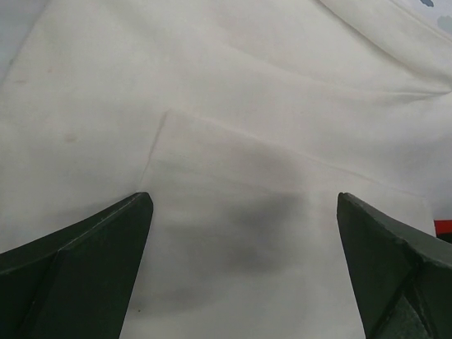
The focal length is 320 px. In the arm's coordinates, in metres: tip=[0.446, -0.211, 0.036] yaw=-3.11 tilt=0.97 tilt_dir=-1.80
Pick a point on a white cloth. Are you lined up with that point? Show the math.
White cloth: at (244, 85)
Spot straight below the gripper: (230, 197)
Error right in the image ≈ 0.007 m
Error up in the image ≈ 0.060 m
Image right, in the arm's axes = (cos(yaw), sin(yaw)) = (cos(-3.11), sin(-3.11)) = (-1.000, -0.032)
Image up, in the arm's axes = (-sin(yaw), cos(yaw)) = (0.032, -1.000)
Move = error right × image right + error up × image up = 0.007 × (-1.000, -0.032) + 0.060 × (0.032, -1.000) = (-0.005, -0.060) m
New position = tip + move = (0.446, -0.211) + (-0.005, -0.060) = (0.441, -0.271) m
Distance to move = √((-0.005)² + (-0.060)²) = 0.060 m
Lined up (within 0.02 m)? 0.060 ≥ 0.02, so no
